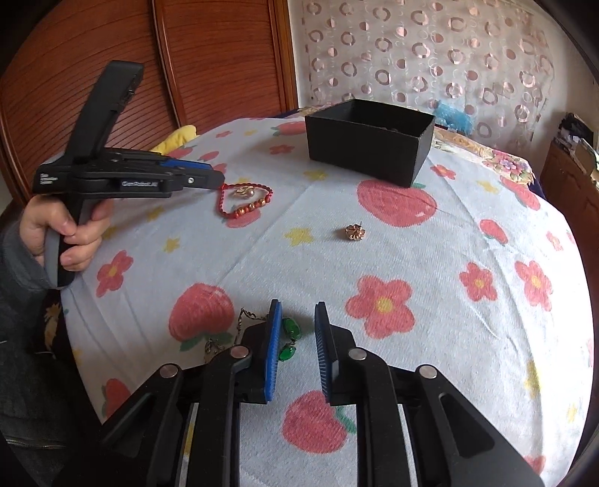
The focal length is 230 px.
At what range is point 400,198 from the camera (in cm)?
20.0

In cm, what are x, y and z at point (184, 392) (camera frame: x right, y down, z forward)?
(-3.9, 4.9, 6.2)

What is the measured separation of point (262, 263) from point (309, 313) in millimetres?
52

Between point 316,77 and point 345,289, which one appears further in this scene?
point 316,77

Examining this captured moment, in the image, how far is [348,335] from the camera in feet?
0.301

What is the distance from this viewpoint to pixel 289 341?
12.3cm

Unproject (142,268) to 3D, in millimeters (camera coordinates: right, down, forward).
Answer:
(-141, 14, 174)

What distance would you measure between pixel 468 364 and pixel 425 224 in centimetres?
12.0

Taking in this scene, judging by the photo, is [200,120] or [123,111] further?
[200,120]

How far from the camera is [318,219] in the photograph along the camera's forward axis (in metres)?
0.191

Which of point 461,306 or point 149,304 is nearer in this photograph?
point 461,306

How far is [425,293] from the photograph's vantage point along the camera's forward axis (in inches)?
5.25

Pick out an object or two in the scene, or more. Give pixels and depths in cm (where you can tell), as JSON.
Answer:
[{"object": "small gold earring", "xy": [355, 233], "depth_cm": 17.0}, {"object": "green-stone chain", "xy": [291, 327]}, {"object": "wooden wardrobe", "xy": [225, 56]}]

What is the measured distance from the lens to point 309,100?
199.8 centimetres

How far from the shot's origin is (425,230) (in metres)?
0.170

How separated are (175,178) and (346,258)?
14.3 centimetres

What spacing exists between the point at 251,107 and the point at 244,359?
1283 millimetres

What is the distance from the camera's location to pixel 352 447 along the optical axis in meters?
0.081
